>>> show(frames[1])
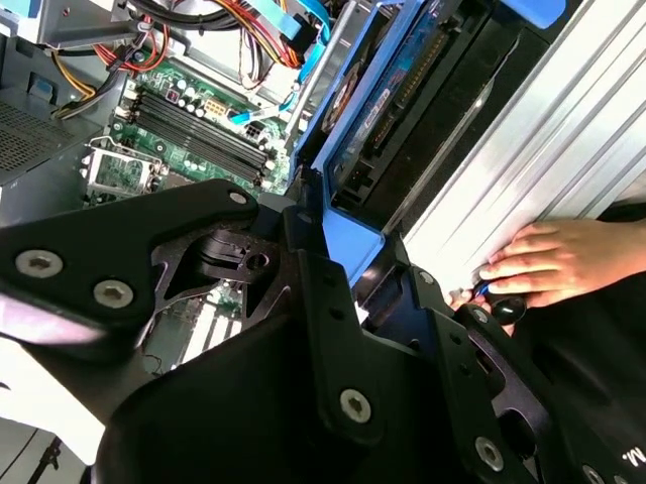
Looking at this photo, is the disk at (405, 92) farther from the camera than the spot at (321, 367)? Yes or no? yes
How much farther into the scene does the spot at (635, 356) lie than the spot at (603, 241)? approximately 95 millimeters
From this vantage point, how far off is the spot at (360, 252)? approximately 135 millimeters
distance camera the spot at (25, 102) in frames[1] approximately 372 millimeters
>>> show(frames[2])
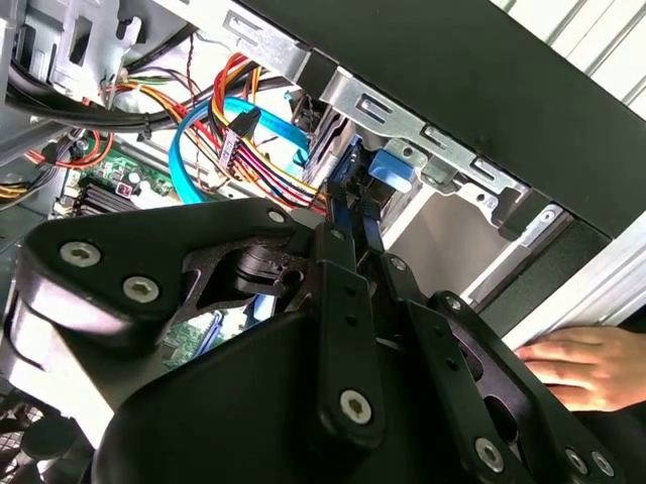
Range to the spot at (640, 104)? approximately 290 millimeters
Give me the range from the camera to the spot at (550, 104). approximately 125 millimeters
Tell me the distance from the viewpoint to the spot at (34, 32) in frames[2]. approximately 259 millimeters
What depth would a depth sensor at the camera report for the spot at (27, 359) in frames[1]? approximately 61 millimeters
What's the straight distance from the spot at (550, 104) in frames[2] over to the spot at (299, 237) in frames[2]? approximately 89 millimeters
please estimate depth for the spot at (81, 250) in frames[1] approximately 70 millimeters
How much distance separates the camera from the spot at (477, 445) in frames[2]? approximately 67 millimeters
